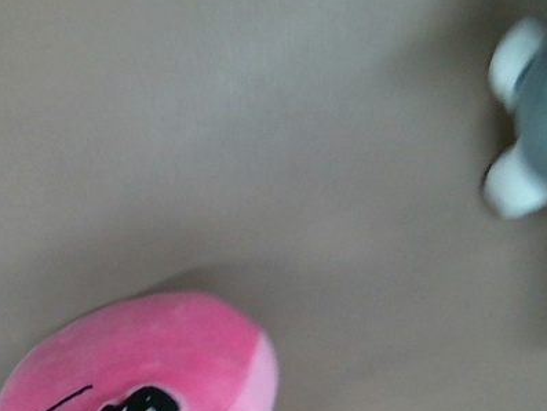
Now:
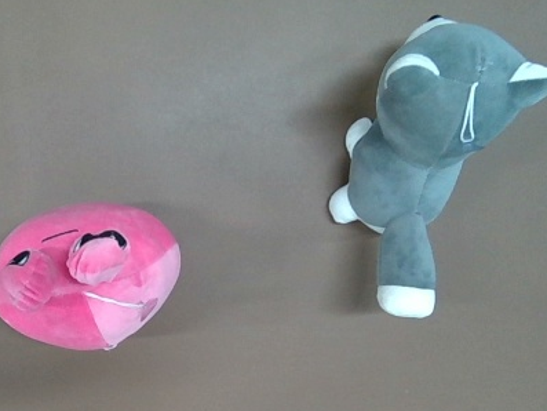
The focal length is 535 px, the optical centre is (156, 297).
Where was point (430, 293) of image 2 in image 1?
out of view
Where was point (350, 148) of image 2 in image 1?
[507, 86]
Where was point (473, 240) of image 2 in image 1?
out of view
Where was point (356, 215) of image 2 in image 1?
[546, 195]
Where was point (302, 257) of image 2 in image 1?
[460, 280]
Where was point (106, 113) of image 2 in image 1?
[94, 157]
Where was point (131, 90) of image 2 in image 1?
[120, 110]
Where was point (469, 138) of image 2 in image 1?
out of view
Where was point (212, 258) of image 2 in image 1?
[317, 321]
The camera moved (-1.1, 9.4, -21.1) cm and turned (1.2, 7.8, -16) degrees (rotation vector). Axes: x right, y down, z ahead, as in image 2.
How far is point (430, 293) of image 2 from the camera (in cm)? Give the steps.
In image 1: out of view, so can't triangulate
Depth: about 50.3 cm
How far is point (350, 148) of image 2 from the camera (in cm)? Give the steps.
In image 1: (507, 86)
Lens distortion: too large to triangulate
Depth: about 56.2 cm
